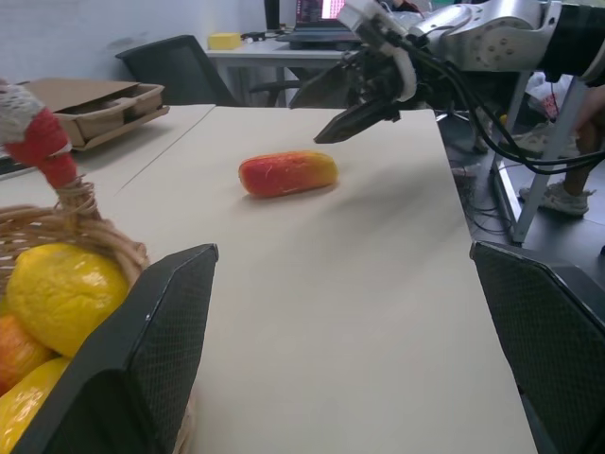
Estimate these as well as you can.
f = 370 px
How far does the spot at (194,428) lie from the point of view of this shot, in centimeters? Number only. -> 20.1
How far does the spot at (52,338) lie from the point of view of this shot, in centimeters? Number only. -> 19.5
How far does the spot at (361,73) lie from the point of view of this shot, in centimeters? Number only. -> 35.3
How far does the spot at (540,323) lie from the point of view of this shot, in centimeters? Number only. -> 7.3
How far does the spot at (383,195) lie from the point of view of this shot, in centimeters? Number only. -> 41.4
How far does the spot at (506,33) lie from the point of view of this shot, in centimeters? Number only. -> 32.7
